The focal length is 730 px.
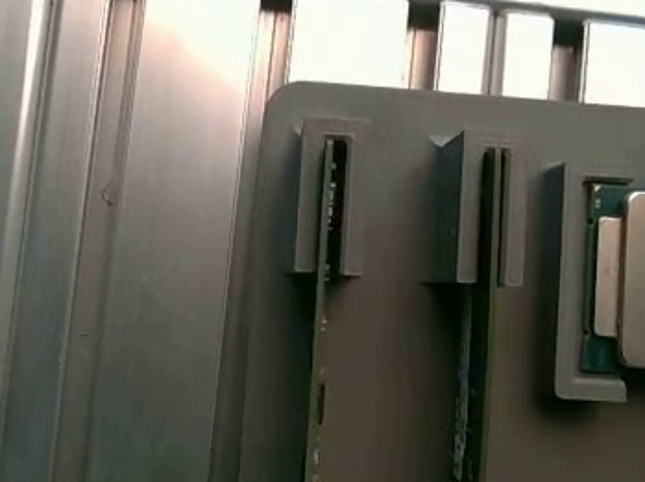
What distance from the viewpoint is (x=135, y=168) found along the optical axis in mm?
187

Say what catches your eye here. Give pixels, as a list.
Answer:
- ram [320,349]

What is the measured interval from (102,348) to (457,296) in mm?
91

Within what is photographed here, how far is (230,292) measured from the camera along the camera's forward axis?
187 mm

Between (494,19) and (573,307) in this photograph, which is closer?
(573,307)

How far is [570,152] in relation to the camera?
0.19 meters

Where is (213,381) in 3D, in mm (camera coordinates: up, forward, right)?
(-36, 185, -28)

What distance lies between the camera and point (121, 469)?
18.2 centimetres

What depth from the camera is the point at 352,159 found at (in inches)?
6.39

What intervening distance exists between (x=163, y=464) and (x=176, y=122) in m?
0.09

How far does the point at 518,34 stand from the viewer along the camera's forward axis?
19.9 centimetres

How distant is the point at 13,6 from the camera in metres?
0.19

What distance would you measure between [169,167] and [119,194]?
15 millimetres

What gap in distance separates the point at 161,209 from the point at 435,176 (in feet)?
0.23

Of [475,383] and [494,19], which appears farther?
[494,19]

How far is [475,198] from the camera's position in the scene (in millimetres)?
165

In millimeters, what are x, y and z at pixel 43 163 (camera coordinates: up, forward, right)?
(20, 185, -73)
